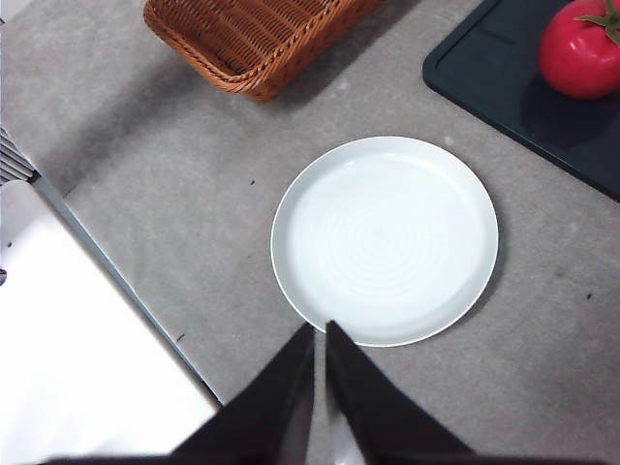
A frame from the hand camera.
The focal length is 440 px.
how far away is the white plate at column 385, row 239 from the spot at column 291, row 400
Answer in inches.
Close to 11.8 inches.
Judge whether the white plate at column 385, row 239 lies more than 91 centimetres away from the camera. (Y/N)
N
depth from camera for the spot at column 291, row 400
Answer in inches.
It's about 3.2 inches away.
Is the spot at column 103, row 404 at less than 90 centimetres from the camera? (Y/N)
Y
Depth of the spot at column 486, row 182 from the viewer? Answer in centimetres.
The depth is 37.3 centimetres.
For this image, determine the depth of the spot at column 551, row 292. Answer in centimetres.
I'd say 33.0 centimetres.
